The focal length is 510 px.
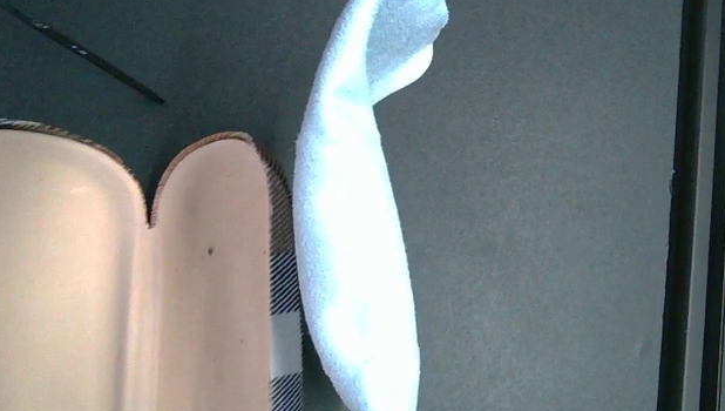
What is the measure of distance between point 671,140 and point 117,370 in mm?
237

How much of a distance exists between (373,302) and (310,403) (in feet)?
0.31

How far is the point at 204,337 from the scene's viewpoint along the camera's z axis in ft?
0.56

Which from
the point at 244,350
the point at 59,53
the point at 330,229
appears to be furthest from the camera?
the point at 59,53

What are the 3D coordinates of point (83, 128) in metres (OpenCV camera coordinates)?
(-0.097, -0.027, 0.187)

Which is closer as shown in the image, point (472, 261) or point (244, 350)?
point (244, 350)

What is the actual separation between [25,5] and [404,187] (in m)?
0.15

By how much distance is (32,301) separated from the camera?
0.504 ft

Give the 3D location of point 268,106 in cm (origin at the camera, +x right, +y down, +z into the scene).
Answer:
(-3.5, -3.7, 19.7)

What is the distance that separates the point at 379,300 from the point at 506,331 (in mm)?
107

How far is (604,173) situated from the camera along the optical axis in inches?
8.32

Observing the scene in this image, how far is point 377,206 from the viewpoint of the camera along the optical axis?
10.8 cm

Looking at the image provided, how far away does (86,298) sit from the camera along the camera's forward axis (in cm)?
16.6

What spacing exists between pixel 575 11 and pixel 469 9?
0.05 metres

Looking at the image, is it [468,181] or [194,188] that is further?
[468,181]

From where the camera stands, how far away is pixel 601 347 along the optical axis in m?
0.20

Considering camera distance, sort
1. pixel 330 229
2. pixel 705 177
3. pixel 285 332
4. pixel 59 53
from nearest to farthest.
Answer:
pixel 330 229 < pixel 285 332 < pixel 59 53 < pixel 705 177

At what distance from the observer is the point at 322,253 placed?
0.10 m

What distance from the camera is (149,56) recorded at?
19.4 centimetres

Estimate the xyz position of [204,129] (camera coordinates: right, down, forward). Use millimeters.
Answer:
(-57, -27, 192)

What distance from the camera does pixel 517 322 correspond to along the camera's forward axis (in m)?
0.20

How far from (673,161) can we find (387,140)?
130 millimetres

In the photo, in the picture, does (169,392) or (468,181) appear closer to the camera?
(169,392)
